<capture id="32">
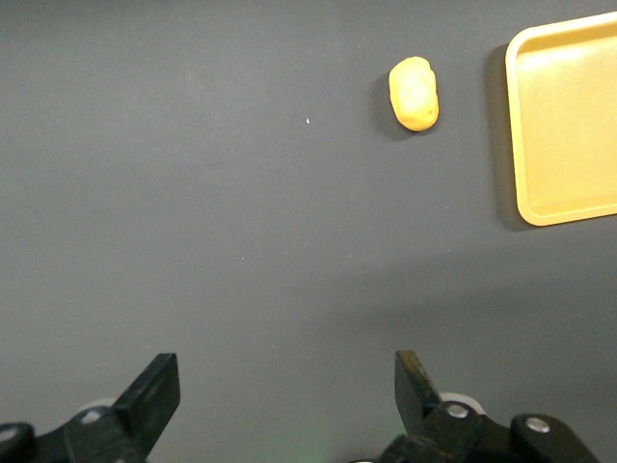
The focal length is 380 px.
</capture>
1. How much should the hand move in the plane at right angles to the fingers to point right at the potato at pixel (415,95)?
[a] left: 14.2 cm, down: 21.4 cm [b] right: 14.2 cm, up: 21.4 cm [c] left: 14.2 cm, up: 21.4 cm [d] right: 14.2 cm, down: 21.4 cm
[b]
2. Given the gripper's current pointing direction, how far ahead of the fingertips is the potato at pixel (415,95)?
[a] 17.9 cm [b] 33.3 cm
[b]
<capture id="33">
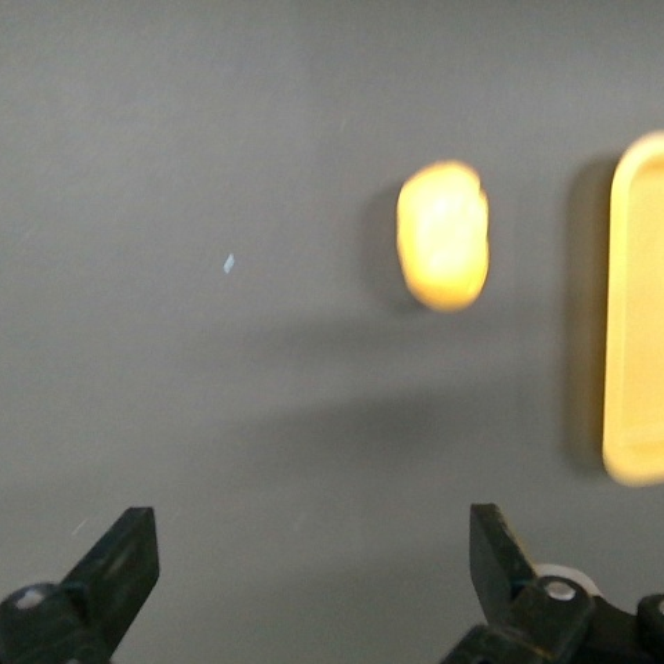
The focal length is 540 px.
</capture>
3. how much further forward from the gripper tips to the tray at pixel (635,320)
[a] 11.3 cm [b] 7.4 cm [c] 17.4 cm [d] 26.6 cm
[d]
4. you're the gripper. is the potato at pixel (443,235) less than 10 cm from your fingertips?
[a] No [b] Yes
[a]
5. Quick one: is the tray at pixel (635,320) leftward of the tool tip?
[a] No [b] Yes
[a]
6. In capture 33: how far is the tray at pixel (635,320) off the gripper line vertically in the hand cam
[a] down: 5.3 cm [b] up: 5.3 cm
[b]
